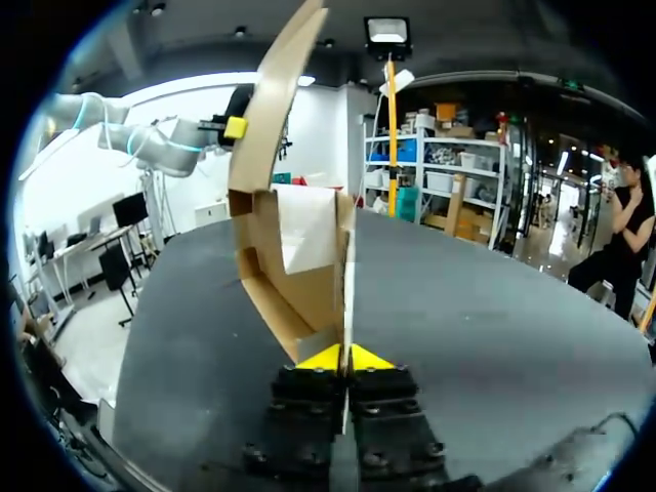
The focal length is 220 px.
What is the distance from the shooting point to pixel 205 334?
0.633ft

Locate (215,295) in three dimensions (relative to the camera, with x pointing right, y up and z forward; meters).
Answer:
(-0.180, -0.046, 0.264)

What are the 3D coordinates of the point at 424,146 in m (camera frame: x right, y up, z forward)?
(1.114, 1.590, 2.461)

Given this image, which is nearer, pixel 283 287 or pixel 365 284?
pixel 283 287

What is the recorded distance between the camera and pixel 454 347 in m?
0.18

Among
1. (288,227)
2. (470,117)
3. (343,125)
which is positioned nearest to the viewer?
(288,227)

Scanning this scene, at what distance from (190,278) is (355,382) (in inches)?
14.13

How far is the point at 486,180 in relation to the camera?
200.8 cm

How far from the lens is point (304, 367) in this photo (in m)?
0.09

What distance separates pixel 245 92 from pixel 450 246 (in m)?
0.51

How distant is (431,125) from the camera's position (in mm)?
2258

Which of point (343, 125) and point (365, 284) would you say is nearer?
point (365, 284)

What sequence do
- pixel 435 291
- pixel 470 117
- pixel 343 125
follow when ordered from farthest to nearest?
pixel 343 125 → pixel 470 117 → pixel 435 291

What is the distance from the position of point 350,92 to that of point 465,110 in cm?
210.6

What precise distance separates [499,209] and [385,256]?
230.6cm

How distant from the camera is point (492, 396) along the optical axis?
12.2 cm

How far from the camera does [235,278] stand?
0.31 metres

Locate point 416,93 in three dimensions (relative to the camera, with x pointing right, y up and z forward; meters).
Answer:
(1.213, 2.785, 2.567)

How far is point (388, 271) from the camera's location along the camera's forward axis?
337 mm

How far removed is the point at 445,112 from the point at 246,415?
10.213 ft

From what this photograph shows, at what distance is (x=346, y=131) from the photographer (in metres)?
3.18

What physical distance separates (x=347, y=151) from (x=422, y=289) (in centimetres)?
362.3

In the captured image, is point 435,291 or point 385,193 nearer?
point 435,291
